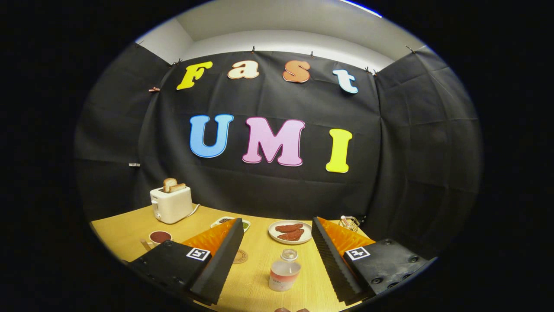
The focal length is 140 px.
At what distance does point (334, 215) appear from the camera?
2.704 feet

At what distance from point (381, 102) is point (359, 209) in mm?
938

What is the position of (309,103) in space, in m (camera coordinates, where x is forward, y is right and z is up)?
(0.809, 0.185, 0.420)

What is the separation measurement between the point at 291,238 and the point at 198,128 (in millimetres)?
899

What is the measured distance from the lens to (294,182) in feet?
2.679

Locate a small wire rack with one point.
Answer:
(348, 223)

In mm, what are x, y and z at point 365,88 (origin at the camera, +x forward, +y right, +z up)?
(810, 666, 656)

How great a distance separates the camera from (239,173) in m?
0.813

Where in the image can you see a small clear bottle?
(285, 272)

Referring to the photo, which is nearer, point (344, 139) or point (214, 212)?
point (214, 212)

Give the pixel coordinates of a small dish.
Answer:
(224, 222)

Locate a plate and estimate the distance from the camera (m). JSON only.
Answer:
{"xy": [290, 231], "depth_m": 0.540}

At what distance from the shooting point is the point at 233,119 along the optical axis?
2.644 ft

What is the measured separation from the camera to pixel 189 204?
60.0 cm

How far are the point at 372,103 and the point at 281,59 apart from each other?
773 mm

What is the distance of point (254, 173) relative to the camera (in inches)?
32.04

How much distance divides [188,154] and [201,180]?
22.3 cm

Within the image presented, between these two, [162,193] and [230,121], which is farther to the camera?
[230,121]

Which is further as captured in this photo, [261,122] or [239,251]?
[261,122]

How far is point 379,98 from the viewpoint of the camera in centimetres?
81.2

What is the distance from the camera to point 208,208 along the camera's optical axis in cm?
71.0

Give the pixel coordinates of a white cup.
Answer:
[160, 237]

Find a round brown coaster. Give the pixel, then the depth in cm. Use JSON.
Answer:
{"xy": [239, 256], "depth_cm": 35.3}
